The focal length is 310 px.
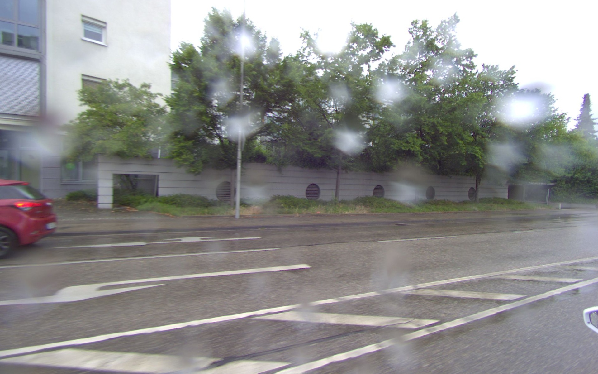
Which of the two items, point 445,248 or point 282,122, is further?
point 282,122

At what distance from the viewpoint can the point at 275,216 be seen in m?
12.2

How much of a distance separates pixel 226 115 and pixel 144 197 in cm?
488

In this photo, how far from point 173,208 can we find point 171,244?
8.71 feet

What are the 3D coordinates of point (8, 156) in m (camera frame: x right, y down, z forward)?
(-14.25, -1.51, 14.94)

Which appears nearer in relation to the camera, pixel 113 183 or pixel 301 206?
pixel 301 206

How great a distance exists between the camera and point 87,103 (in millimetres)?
13818

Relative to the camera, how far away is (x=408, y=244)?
7882 millimetres

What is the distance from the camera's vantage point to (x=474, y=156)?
721 inches

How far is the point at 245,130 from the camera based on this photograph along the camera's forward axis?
12943mm

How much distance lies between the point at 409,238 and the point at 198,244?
977 centimetres

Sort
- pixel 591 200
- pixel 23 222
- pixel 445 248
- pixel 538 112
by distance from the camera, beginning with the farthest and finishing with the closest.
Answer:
pixel 591 200
pixel 538 112
pixel 445 248
pixel 23 222

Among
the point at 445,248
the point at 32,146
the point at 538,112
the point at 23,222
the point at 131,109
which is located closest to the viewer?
the point at 23,222

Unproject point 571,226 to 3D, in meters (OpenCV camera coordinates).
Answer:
(11.29, 1.47, 12.79)

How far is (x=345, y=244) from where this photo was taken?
776cm

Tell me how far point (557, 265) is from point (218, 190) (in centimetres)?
1280

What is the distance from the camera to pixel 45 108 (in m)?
13.9

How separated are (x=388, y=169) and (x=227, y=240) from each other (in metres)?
11.3

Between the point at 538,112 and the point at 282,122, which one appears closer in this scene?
the point at 282,122

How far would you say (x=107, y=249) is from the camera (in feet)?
41.9

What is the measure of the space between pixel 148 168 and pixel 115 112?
11.0 feet

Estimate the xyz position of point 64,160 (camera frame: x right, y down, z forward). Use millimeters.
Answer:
(-11275, -1338, 14574)

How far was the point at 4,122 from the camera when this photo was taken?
42.9 ft
